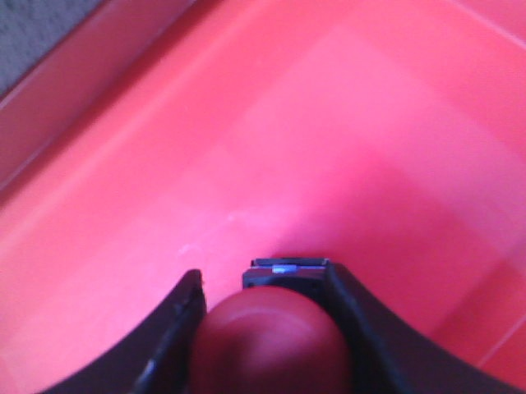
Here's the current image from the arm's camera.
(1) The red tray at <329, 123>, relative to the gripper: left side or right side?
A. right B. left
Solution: A. right
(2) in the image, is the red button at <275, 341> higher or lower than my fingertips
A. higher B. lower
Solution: B. lower
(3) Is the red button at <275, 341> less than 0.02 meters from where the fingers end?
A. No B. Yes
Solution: A. No
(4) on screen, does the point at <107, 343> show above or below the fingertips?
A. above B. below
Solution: B. below
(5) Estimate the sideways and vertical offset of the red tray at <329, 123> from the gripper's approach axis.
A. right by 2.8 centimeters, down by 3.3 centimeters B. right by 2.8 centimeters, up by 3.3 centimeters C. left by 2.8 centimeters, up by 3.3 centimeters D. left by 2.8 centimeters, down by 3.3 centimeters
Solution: B. right by 2.8 centimeters, up by 3.3 centimeters
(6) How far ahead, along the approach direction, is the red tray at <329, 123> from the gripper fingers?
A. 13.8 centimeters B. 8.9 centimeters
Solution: B. 8.9 centimeters
